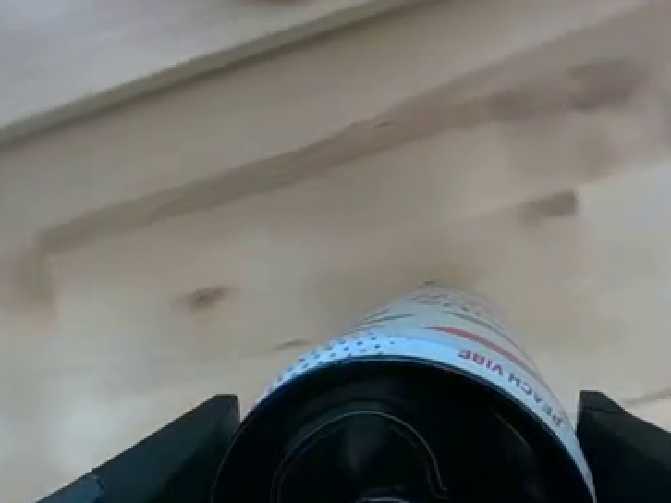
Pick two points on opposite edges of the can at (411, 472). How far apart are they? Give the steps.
Real span ≈ 5.2 cm
Opposite edges: (219, 476), (589, 470)
Span in the image = √((589 - 219)² + (476 - 470)²) = 370 px
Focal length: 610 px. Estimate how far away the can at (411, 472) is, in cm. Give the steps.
Distance = focal length · real span / span in the image = 610 · 5.2 / 370 = 8.6 cm
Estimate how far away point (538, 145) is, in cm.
23.4
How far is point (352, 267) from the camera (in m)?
0.249
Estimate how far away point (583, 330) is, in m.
0.241
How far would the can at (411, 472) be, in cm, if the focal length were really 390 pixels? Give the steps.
Distance = focal length · real span / span in the image = 390 · 5.2 / 370 = 5.5 cm
